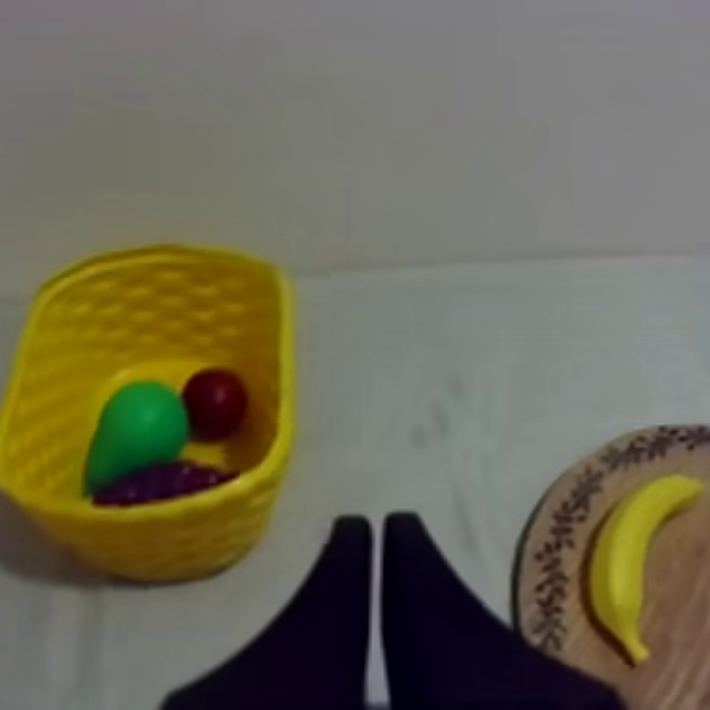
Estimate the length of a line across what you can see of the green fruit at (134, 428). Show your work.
Physical size: about 7.4 cm
Edge pixels: (91, 446), (184, 408)
Size in pixels = sqrt((184 - 91)^2 + (446 - 408)^2) = 100 px
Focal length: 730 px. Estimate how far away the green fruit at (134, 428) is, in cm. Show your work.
Distance from the camera = focal length * physical size / size in pixels = 730 * 7.4 / 100 = 54.0 cm
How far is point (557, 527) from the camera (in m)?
0.494
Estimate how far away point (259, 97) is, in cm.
58.8
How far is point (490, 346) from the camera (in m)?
0.631
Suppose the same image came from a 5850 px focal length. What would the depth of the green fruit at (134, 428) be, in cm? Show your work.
Distance from the camera = focal length * physical size / size in pixels = 5850 * 7.4 / 100 = 432.9 cm
